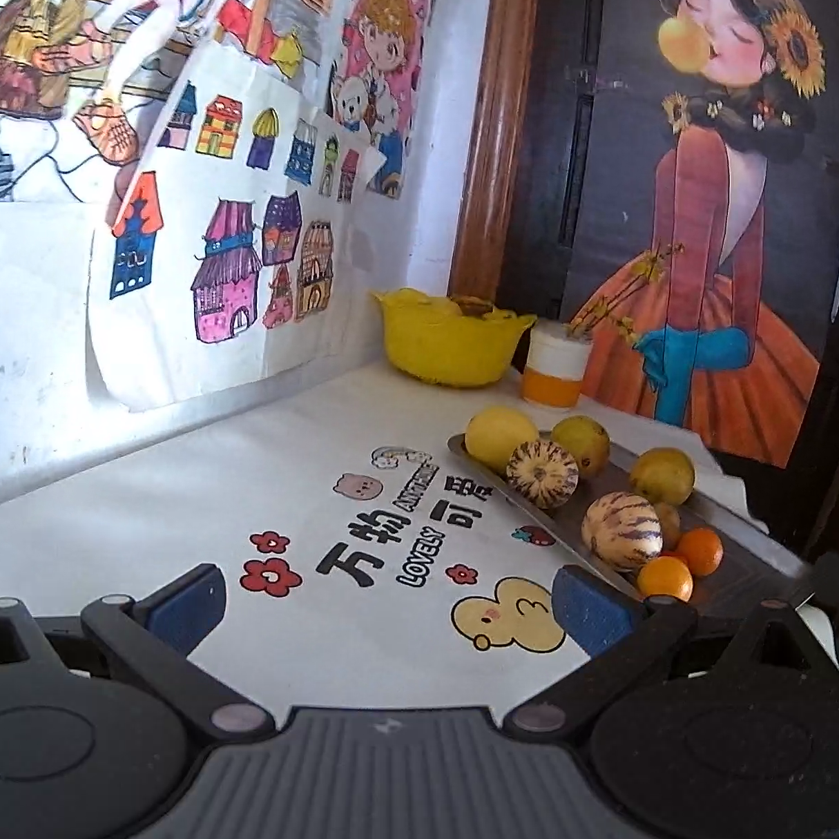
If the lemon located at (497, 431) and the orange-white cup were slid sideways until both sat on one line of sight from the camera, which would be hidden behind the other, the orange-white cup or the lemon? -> the orange-white cup
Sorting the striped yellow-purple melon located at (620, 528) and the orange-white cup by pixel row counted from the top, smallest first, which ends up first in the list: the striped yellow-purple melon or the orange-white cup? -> the orange-white cup
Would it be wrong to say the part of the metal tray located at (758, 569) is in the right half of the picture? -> no
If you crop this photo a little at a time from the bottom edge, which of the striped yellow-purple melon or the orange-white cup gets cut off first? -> the striped yellow-purple melon
